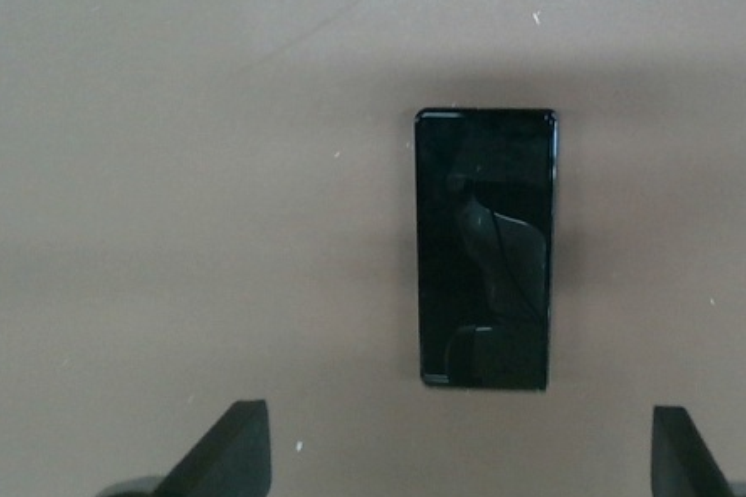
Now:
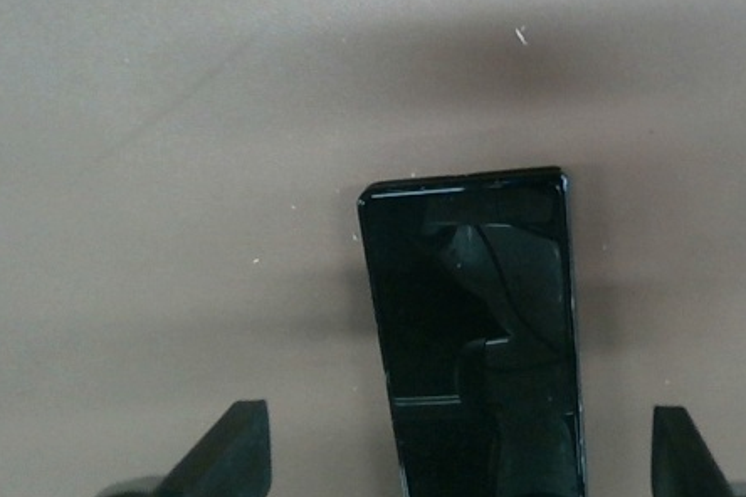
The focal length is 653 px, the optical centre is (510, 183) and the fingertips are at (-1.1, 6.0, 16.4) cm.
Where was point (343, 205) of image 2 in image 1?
[403, 122]
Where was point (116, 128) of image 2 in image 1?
[258, 49]
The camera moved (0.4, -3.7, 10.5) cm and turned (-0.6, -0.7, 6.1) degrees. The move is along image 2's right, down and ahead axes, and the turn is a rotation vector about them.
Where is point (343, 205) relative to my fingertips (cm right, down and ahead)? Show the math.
Same point in image 1: (403, 122)
Lens distortion: small
With the camera's turn undone = (403, 122) rotated by (0.6, 0.7, -6.1) degrees = (405, 127)
Disparity in y = 127 − 205 = -78 px
Pixels from centre = 127 − 183 = -56 px
Depth = (focal length × move down − pixels from centre × move ahead) / disparity = (653 × (-3.7) − (-56) × 10.5) / (-78) = (-2416.1 − (-588)) / (-78) = -1828.1 / (-78) = 23.4 cm
Right of the camera = (x − centre x) × depth / focal length = (343 − 510) × 23.4 / 653 = -6.0 cm
Down from the camera = (y − centre y) × depth / focal length = (205 − 183) × 23.4 / 653 = 0.8 cm
Offset = (right, down, depth) − fingertips = (-6.0, 0.8, 23.4) − (-1.1, 6.0, 16.4) = (-4.9, -5.2, 7.0) cm
Is that point where the fingertips would close? no
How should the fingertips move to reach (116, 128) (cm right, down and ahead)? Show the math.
Same point in image 1: (258, 49)
Lens distortion: small
With the camera's turn undone = (258, 49) rotated by (0.6, 0.7, -6.1) degrees = (254, 70)
Disparity in x = 254 − 116 = 138 px
Pixels from centre = 254 − 510 = -256 px
Depth = (focal length × move right − pixels from centre × move ahead) / disparity = (653 × 0.4 − (-256) × 10.5) / 138 = (261.2 − (-2688)) / 138 = 2949.2 / 138 = 21.4 cm
Right of the camera = (x − centre x) × depth / focal length = (116 − 510) × 21.4 / 653 = -12.9 cm
Down from the camera = (y − centre y) × depth / focal length = (128 − 183) × 21.4 / 653 = -1.8 cm
Offset = (right, down, depth) − fingertips = (-12.9, -1.8, 21.4) − (-1.1, 6.0, 16.4) = (-11.8, -7.8, 5.0) cm
Is that point where the fingertips would close? no
